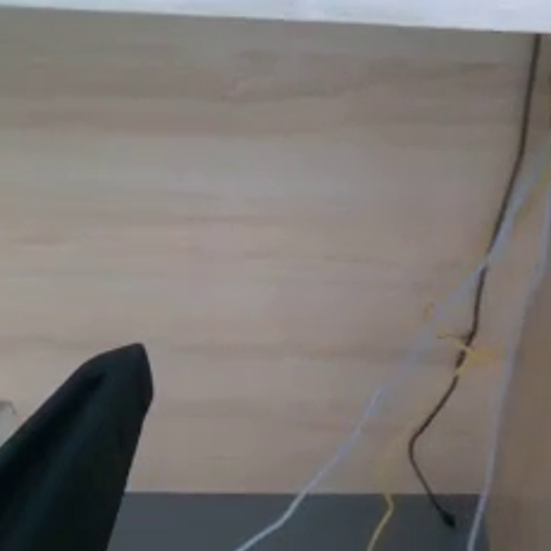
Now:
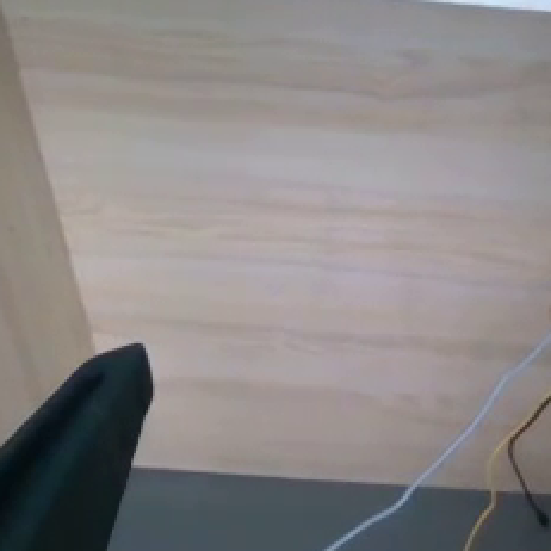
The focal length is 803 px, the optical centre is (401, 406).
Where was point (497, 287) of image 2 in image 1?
[374, 290]
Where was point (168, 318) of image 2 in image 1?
[37, 336]
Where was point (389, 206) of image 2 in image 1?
[252, 212]
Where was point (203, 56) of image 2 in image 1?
[35, 64]
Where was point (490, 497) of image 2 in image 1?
[386, 500]
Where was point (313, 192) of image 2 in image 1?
[171, 201]
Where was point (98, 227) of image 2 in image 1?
out of view
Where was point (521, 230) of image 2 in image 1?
[390, 231]
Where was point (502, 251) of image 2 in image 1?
[374, 253]
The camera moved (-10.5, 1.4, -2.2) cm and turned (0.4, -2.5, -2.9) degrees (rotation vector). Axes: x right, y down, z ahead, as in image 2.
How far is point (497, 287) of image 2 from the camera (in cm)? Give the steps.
In image 1: (374, 290)
Lens distortion: small
With the camera's turn undone = (374, 290) rotated by (-0.4, 2.5, 2.9) degrees = (415, 295)
Disparity in x = 415 - 497 = -82 px
Pixels from centre = 415 - 401 = 14 px
Depth = (focal length * move right - pixels from centre * move ahead) / disparity = (803 * (-10.5) - 14 * (-2.2)) / (-82) = (-8431.5 - (-30.8)) / (-82) = -8400.7 / (-82) = 102.4 cm
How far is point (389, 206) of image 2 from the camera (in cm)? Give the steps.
In image 1: (252, 212)
Lens distortion: small
With the camera's turn undone = (252, 212) rotated by (-0.4, 2.5, 2.9) degrees = (298, 213)
Disparity in x = 298 - 389 = -91 px
Pixels from centre = 298 - 401 = -103 px
Depth = (focal length * move right - pixels from centre * move ahead) / disparity = (803 * (-10.5) - (-103) * (-2.2)) / (-91) = (-8431.5 - 226.6) / (-91) = -8658.1 / (-91) = 95.1 cm
